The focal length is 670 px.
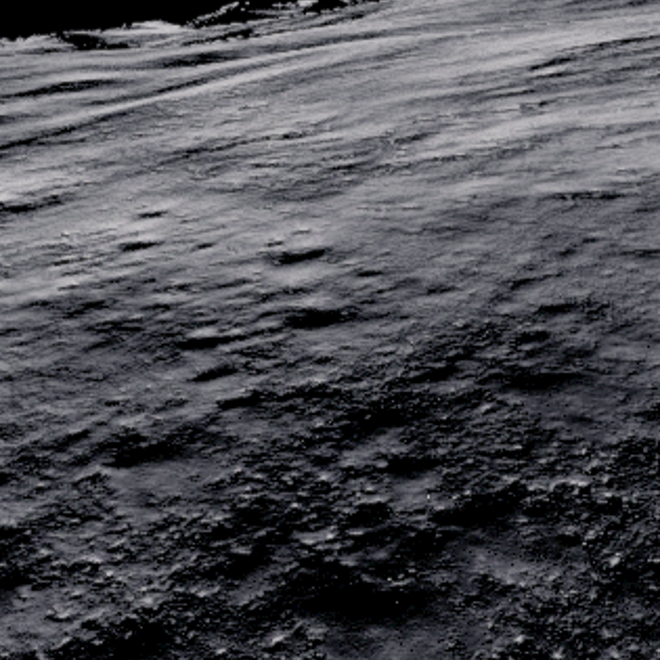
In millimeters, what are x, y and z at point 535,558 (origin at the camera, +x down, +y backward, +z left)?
(2359, -7463, -2138)

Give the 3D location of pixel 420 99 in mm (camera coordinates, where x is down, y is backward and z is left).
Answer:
(-10452, -29566, -4013)

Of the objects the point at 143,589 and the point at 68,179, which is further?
the point at 68,179

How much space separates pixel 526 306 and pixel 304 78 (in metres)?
36.3

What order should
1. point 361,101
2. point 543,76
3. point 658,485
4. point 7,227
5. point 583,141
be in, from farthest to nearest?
point 361,101 > point 543,76 > point 7,227 > point 583,141 > point 658,485

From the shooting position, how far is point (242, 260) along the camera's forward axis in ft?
51.5

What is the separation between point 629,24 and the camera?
143ft

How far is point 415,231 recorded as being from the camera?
595 inches

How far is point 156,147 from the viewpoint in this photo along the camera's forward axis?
3183cm

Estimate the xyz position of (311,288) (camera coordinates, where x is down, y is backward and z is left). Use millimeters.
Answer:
(-909, -13679, 409)

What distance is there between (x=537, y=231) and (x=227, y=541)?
9015 mm

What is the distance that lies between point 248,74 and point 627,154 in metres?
44.1

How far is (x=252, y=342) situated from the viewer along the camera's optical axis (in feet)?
40.0

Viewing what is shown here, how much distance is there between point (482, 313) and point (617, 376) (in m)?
2.57

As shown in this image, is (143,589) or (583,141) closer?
(143,589)

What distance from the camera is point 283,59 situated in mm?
60951

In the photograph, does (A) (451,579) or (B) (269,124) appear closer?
(A) (451,579)

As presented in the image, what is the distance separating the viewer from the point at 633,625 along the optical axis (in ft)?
22.1

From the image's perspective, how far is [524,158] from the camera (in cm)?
1812

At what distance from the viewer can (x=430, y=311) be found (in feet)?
39.3

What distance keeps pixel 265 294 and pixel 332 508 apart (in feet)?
20.5

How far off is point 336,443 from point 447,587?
265cm

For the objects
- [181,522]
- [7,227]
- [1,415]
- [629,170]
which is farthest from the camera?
[7,227]
